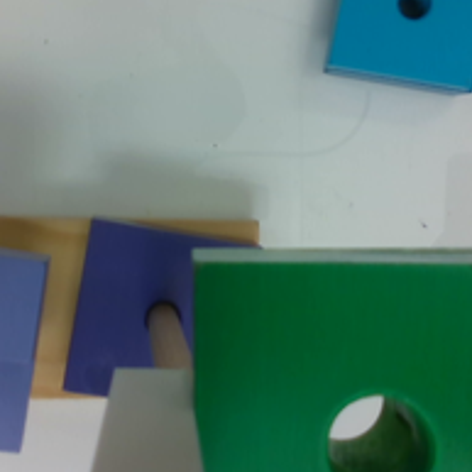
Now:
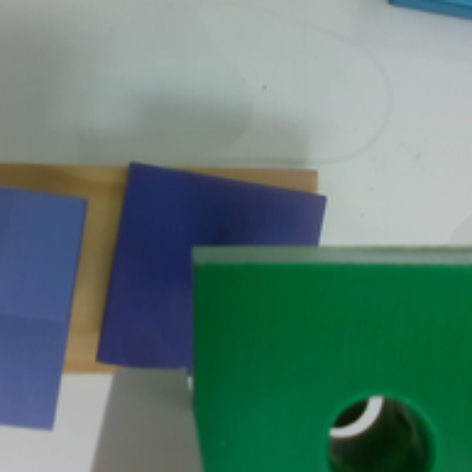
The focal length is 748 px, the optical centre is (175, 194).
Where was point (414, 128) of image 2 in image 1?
[347, 181]
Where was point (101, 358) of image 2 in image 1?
[67, 386]
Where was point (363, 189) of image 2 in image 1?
[302, 235]
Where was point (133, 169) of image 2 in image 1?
[94, 225]
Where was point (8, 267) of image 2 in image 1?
out of view
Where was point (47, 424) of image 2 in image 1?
[15, 447]
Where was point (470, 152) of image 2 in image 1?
[397, 203]
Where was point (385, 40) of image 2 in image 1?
[321, 104]
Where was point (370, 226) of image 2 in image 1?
hidden
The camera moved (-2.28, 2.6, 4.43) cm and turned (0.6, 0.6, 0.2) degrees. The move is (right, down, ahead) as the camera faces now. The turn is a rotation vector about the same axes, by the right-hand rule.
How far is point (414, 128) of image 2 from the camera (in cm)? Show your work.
Match in image 1: (347, 181)
Lens distortion: small
With the camera's turn undone = (347, 181) rotated by (-0.6, -0.6, -0.2) degrees = (339, 188)
Shift in x = 339 - 414 = -75 px
Pixels from centre = 339 - 175 = 164 px
Depth = (focal length · move right - pixels from centre · move ahead) / shift = (748 · (-2.28) - 164 · 4.43) / (-75) = (-1705.44 - 726.52) / (-75) = -2431.96 / (-75) = 32.4 cm
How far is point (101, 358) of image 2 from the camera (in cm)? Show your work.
Match in image 1: (67, 386)
Lens distortion: small
With the camera's turn undone = (67, 386) rotated by (-0.6, -0.6, -0.2) degrees = (59, 395)
Shift in x = 59 - 101 = -42 px
Pixels from centre = 59 - 175 = -116 px
Depth = (focal length · move right - pixels from centre · move ahead) / shift = (748 · (-2.28) - (-116) · 4.43) / (-42) = (-1705.44 - (-513.88)) / (-42) = -1191.56 / (-42) = 28.4 cm
